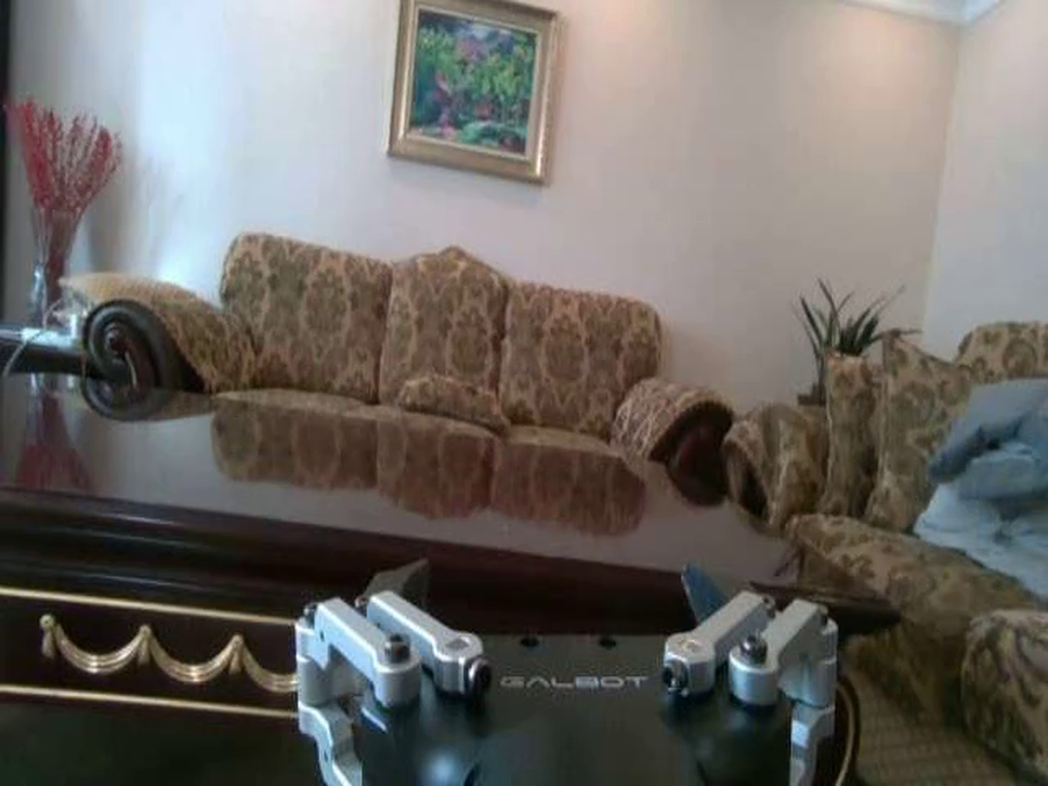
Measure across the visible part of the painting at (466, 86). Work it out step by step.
Actual size: about 77.4 cm
Edges: (396, 80), (548, 93)
Size in the image = sqrt((548 - 396)^2 + (93 - 80)^2) = 153 px
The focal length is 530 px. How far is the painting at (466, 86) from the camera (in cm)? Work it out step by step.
Distance = focal length * actual size / size in the image = 530 * 77.4 / 153 = 268.1 cm
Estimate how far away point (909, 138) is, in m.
2.96
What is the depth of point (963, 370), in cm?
153.7
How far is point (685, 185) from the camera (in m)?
2.86
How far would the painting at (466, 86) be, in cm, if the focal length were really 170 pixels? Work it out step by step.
Distance = focal length * actual size / size in the image = 170 * 77.4 / 153 = 86.0 cm
